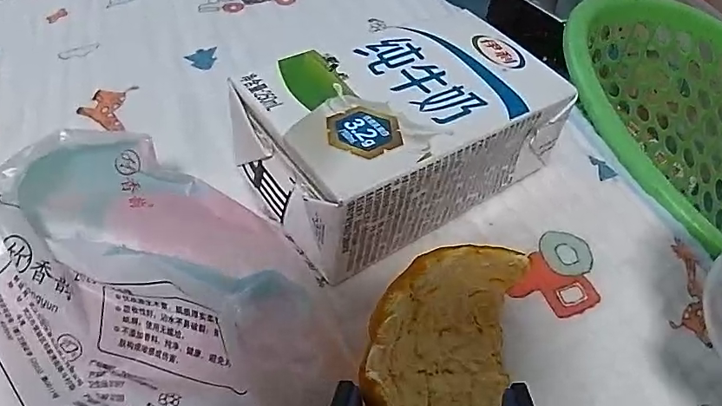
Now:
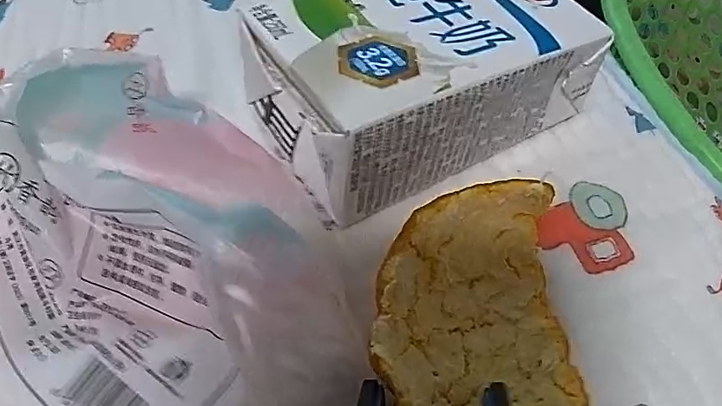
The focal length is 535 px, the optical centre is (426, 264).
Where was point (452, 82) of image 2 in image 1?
[432, 151]
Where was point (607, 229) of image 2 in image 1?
[575, 275]
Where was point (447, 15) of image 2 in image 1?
[424, 82]
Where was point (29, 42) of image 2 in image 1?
[17, 98]
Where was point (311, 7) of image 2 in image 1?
[298, 77]
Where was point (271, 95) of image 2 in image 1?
[261, 160]
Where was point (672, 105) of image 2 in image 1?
[632, 148]
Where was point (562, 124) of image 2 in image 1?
[530, 177]
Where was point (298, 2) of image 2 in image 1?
[285, 71]
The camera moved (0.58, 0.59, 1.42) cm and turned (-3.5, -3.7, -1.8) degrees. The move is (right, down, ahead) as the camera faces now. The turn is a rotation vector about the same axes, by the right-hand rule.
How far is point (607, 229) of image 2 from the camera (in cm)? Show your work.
In image 1: (575, 275)
Lens distortion: too large to triangulate
Depth by eye ≈ 17.1 cm
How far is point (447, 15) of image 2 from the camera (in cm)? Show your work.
In image 1: (424, 82)
Lens distortion: too large to triangulate
Depth by eye ≈ 15.1 cm
